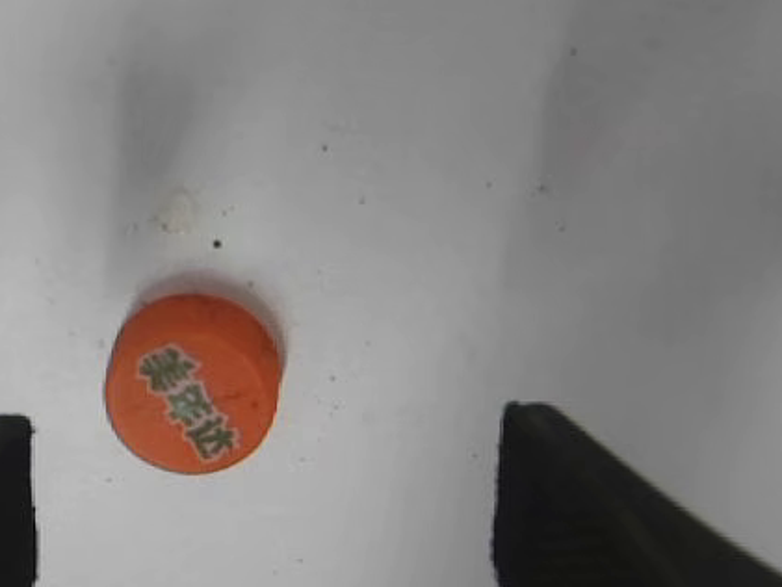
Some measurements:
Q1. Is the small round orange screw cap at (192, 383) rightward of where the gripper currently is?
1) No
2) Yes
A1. 1) No

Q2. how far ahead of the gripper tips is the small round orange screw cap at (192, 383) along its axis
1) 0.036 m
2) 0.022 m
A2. 2) 0.022 m

